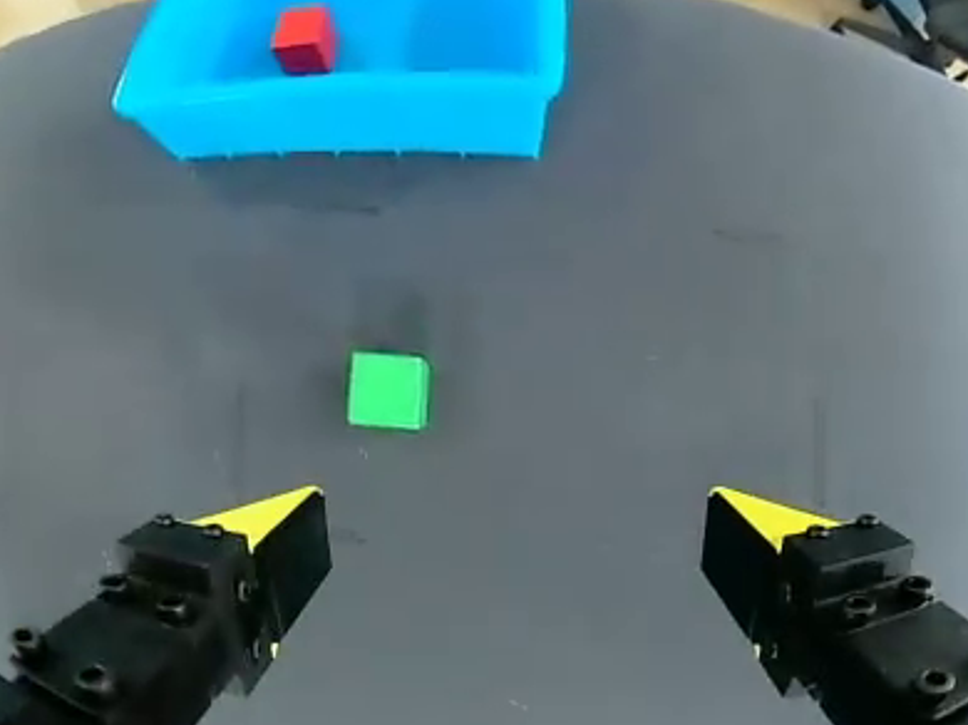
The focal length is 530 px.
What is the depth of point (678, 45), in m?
0.29
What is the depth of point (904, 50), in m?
1.16
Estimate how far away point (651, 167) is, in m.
0.27
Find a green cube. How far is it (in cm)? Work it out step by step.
Position in the image: (388, 391)
Edges: (386, 427), (392, 352)
Size in the image = sqrt((392 - 386)^2 + (427 - 352)^2) = 75 px
Actual size ≈ 3.0 cm
Distance = focal length * actual size / size in the image = 530 * 3.0 / 75 = 21.2 cm
